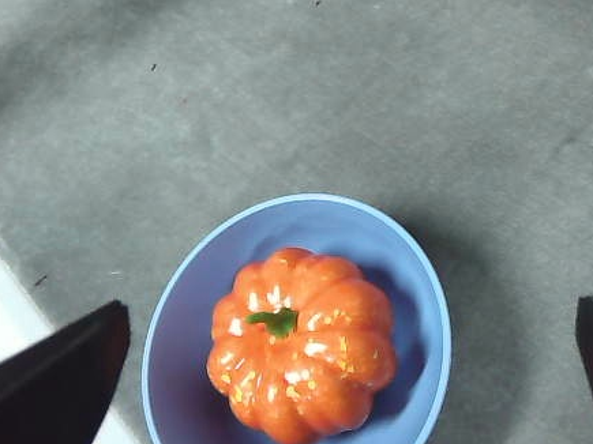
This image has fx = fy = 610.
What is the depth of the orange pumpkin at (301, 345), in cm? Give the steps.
Real span ≈ 7.9 cm
Opposite edges: (250, 426), (354, 264)
Span in the image = √((354 − 250)² + (426 − 264)²) = 193 px
Distance = focal length × real span / span in the image = 610 × 7.9 / 193 = 25.0 cm
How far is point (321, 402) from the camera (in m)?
0.244
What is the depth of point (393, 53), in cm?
37.5
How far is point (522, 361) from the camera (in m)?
0.278
